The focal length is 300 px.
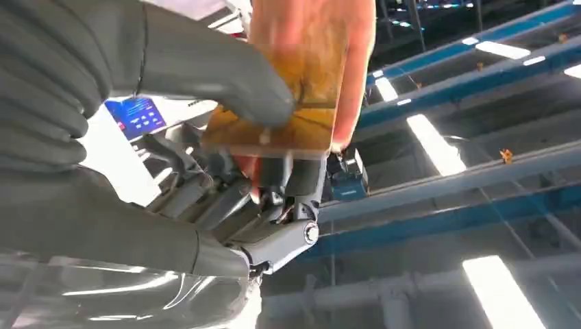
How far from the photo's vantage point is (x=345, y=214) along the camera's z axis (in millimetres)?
2616

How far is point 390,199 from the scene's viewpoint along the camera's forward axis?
8.185 feet

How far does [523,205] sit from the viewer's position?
2080 mm

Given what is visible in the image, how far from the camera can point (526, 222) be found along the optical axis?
2065 millimetres

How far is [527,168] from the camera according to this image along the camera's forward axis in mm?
2183

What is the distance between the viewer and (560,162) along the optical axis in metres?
2.11

